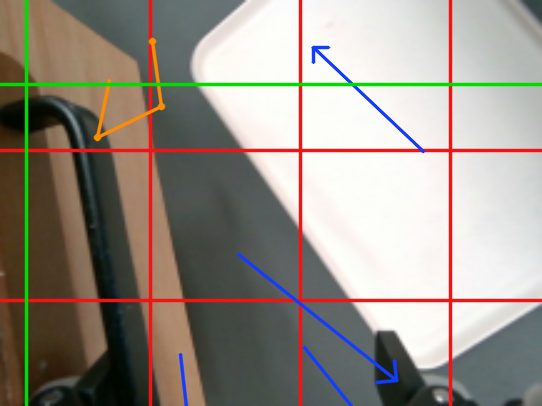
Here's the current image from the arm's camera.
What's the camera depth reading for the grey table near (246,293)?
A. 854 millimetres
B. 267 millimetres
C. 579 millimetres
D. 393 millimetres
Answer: D
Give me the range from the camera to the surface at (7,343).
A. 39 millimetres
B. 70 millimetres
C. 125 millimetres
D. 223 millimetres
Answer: C
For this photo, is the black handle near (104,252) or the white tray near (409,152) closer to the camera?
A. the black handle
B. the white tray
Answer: A
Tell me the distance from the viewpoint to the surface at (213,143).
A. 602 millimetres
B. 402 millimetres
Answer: B
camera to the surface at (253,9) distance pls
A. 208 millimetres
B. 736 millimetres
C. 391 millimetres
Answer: C
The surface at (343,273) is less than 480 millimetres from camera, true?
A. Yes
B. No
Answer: A
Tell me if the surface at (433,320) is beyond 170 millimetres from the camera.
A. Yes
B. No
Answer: A
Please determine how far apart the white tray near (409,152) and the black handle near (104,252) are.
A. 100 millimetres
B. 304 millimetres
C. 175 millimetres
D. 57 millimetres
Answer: B
